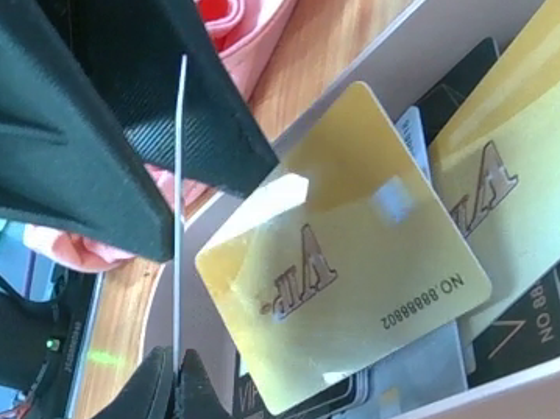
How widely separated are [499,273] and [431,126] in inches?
1.98

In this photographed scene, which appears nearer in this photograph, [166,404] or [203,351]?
[166,404]

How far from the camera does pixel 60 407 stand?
41.5cm

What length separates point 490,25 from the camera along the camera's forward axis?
0.566ft

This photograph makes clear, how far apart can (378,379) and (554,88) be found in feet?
0.242

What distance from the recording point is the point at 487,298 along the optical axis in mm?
141

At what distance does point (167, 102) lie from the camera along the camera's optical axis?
0.184 meters

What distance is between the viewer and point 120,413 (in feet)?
0.318

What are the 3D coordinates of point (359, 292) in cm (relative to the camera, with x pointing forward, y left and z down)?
(16.3, -1.9, 2.0)

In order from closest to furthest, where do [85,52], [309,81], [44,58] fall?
[44,58] < [85,52] < [309,81]

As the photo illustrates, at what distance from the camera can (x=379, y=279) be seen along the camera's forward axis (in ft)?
0.521

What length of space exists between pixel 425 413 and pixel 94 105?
3.74 inches

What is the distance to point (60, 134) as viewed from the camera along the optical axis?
6.00 inches

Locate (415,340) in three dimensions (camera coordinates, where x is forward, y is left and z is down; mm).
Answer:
(152, -30, 29)

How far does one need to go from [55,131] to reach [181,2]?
5.5cm

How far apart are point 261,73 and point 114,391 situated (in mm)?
188

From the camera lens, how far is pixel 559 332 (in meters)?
0.126

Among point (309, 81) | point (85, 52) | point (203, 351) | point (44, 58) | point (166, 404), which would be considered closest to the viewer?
point (166, 404)

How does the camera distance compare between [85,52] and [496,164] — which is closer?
[496,164]

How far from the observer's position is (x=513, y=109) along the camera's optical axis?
0.155m

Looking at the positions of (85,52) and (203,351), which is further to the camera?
(203,351)

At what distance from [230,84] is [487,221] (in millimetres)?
75

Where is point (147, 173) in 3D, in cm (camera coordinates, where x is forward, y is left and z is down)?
(15.1, 3.0, -0.8)
